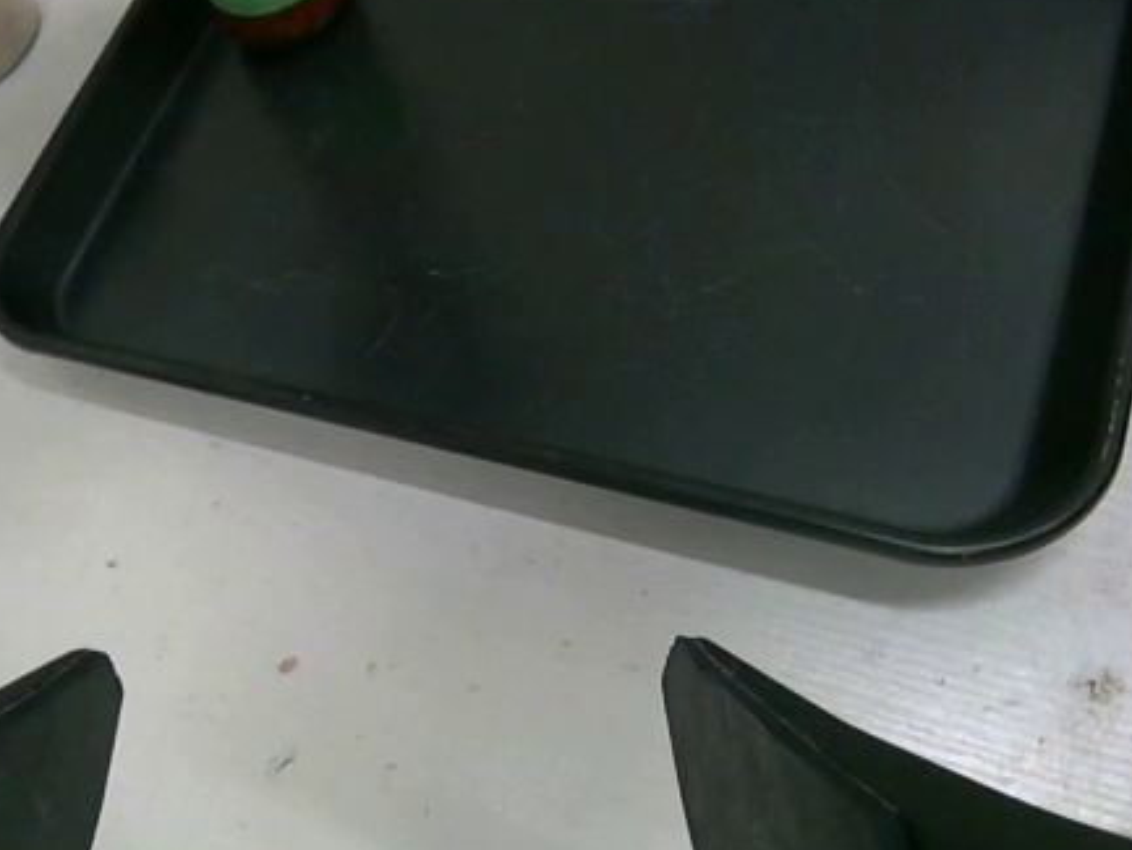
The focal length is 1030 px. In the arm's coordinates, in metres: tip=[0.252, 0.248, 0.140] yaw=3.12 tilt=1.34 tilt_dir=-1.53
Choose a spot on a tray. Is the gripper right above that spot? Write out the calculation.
Tray: at (741, 210)
Spot straight below the gripper: (540, 822)
Offset right in the image ≈ 0.073 m
Offset up in the image ≈ 0.173 m
Image right, in the arm's axes = (cos(yaw), sin(yaw)) = (cos(3.12), sin(3.12)) = (-1.000, 0.022)
Image up, in the arm's axes = (-sin(yaw), cos(yaw)) = (-0.022, -1.000)
Move = offset right × image right + offset up × image up = 0.073 × (-1.000, 0.022) + 0.173 × (-0.022, -1.000) = (-0.077, -0.171) m
New position = tip + move = (0.252, 0.248) + (-0.077, -0.171) = (0.175, 0.077) m
Length of the move = √((-0.077)² + (-0.171)²) = 0.188 m
Lined up (within 0.02 m)? 0.188 ≥ 0.02, so no
